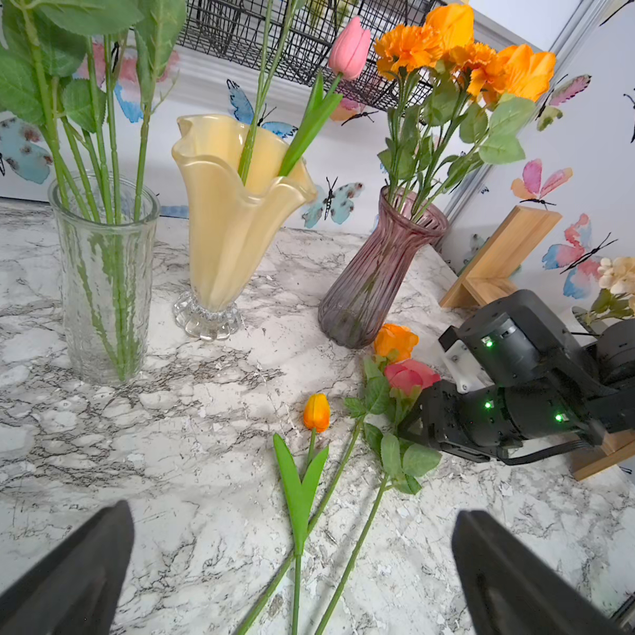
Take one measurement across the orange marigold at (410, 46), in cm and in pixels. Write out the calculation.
Actual size ≈ 6.7 cm
Opposite edges: (378, 57), (440, 37)
Apparent size = √((440 − 378)² + (57 − 37)²) = 65 px
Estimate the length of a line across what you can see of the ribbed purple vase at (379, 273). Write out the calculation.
Actual size ≈ 20.2 cm
Opposite edges: (341, 344), (410, 217)
Apparent size = √((410 − 341)² + (344 − 217)²) = 145 px
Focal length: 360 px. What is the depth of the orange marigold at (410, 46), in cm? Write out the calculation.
Distance from the camera = focal length × actual size ÷ apparent size = 360 × 6.7 ÷ 65 = 37.1 cm
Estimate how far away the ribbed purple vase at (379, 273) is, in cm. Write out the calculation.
Distance from the camera = focal length × actual size ÷ apparent size = 360 × 20.2 ÷ 145 = 50.2 cm
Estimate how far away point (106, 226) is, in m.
0.26
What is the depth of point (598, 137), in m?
0.70
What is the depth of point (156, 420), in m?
0.38
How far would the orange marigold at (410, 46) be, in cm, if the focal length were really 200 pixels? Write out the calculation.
Distance from the camera = focal length × actual size ÷ apparent size = 200 × 6.7 ÷ 65 = 20.6 cm
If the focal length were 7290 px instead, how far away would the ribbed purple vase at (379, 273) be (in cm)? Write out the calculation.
Distance from the camera = focal length × actual size ÷ apparent size = 7290 × 20.2 ÷ 145 = 1015.6 cm
